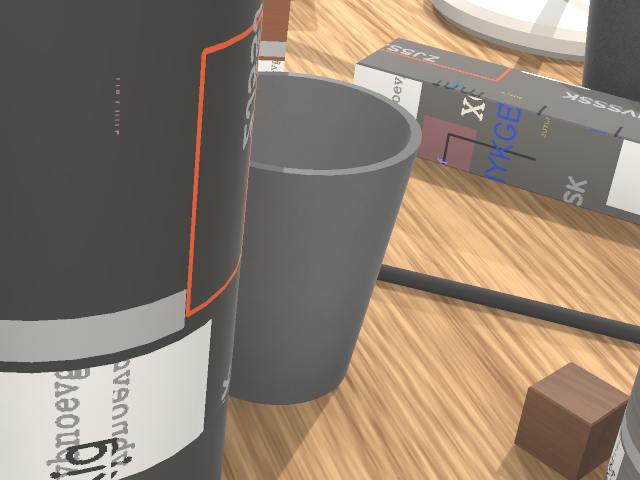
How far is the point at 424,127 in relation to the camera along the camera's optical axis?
47.2cm

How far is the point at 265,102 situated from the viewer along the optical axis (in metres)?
0.33

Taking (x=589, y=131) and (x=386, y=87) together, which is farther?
(x=386, y=87)

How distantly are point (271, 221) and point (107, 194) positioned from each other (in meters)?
0.09

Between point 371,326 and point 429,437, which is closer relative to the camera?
point 429,437

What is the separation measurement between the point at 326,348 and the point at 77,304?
0.12 metres

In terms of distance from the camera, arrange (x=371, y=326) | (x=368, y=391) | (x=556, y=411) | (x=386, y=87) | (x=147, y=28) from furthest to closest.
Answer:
(x=386, y=87) > (x=371, y=326) > (x=368, y=391) > (x=556, y=411) > (x=147, y=28)

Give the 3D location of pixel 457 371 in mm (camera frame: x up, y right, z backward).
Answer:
(-42, 43, -341)

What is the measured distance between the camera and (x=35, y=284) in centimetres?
19.4

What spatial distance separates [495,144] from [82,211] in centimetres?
29.6

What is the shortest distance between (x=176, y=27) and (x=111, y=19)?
1.2cm

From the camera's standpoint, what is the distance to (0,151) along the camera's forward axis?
181 mm

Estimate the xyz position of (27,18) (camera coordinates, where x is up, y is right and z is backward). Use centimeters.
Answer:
(3.5, -4.6, -17.0)

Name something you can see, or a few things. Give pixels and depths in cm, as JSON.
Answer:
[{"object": "cup", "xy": [314, 230], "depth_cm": 27.9}]

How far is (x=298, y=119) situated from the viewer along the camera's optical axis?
1.085ft

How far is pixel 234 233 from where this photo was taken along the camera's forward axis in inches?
8.88

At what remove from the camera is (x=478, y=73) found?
479 millimetres

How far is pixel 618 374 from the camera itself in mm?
350
